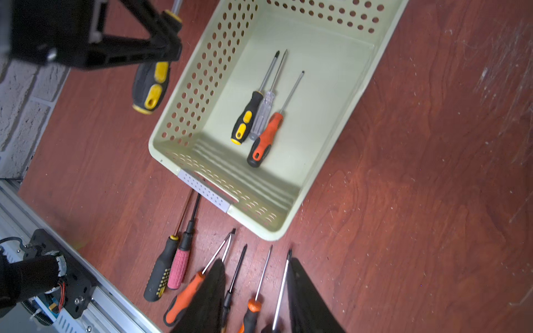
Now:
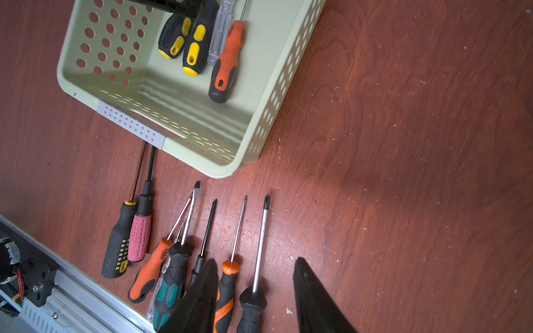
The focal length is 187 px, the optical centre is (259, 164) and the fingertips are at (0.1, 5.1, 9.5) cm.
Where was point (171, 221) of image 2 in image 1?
[206, 257]
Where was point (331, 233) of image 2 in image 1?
[339, 287]
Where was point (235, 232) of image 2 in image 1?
[260, 274]
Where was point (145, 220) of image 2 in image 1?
[186, 254]
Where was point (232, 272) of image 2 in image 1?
[256, 309]
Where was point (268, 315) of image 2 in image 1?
out of view
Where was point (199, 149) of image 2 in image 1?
[252, 214]
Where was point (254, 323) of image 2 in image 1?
out of view
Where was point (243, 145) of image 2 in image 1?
[290, 215]
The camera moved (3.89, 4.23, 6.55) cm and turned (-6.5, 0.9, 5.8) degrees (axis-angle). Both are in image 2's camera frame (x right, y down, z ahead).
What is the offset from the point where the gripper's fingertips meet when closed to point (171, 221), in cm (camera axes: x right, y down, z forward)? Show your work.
In image 1: (206, 257)
Lens distortion: small
With the camera's turn undone = (206, 257) rotated by (6.5, -0.9, -5.8) degrees = (214, 237)
Parallax in x = 214 - 171 = 43 px
Pixels from centre = 214 - 259 = -45 px
Depth = (focal length * move right - pixels from centre * move ahead) / parallax = (187 * 3.89 - (-45) * 6.55) / 43 = (727.43 - (-294.75)) / 43 = 1022.18 / 43 = 23.8 cm
Right of the camera: about -11.1 cm
Down from the camera: about 6.7 cm
From the fingertips = (right, down, depth) - fingertips = (-11.1, 6.7, 23.8) - (0.1, 5.1, 9.5) = (-11.2, 1.6, 14.3) cm
Between the fingers? no
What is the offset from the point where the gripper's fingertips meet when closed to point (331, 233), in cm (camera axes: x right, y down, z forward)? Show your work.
In image 1: (339, 287)
Lens distortion: small, but non-square pixels can throw off triangulation
Estimated depth: about 19.4 cm
Right of the camera: about 7.4 cm
Down from the camera: about 6.7 cm
From the fingertips = (right, down, depth) - fingertips = (7.4, 6.7, 19.4) - (0.1, 5.1, 9.5) = (7.3, 1.6, 9.9) cm
Between the fingers? no
